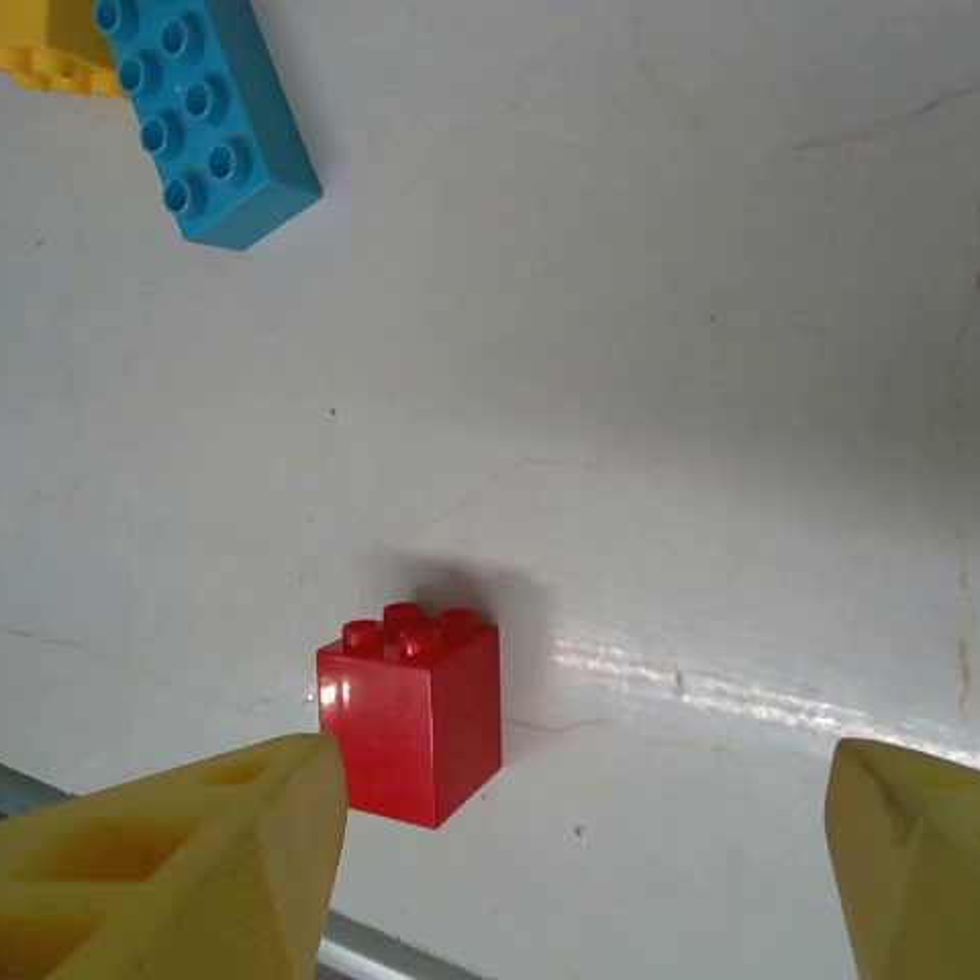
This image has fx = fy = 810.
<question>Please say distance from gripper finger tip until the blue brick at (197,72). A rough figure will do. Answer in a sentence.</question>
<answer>The distance separating the blue brick at (197,72) from the fingertips is 19 centimetres.</answer>
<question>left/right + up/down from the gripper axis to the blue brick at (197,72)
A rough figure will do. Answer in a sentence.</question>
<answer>To center the blue brick at (197,72) on the tool axis, the gripper moves 9 centimetres left and 8 centimetres up.</answer>
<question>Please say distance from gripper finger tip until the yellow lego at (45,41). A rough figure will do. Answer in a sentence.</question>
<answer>The distance separating the yellow lego at (45,41) from the fingertips is 22 centimetres.</answer>
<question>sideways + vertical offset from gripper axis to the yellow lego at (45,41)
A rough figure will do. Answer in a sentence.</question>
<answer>The sideways and vertical offset from the gripper's axis to the yellow lego at (45,41) is 13 centimetres left and 8 centimetres up.</answer>
